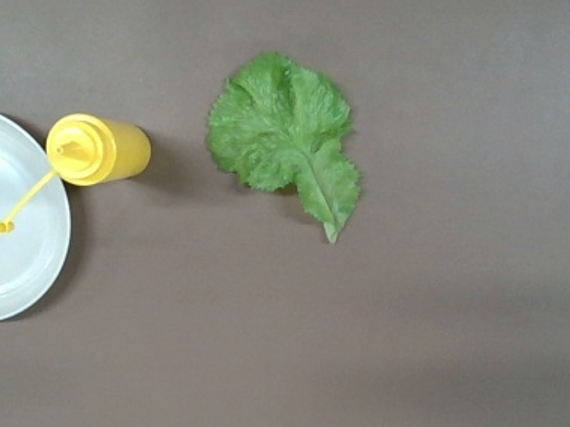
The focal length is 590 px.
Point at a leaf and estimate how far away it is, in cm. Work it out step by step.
Position in the image: (279, 121)
Endpoints: (224, 90), (360, 180)
Apparent size = sqrt((360 - 224)^2 + (180 - 90)^2) = 163 px
Actual size ≈ 14.4 cm
Distance from the camera = focal length * actual size / apparent size = 590 * 14.4 / 163 = 52.1 cm
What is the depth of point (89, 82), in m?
0.517
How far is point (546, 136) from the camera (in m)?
0.516
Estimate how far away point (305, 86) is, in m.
0.496
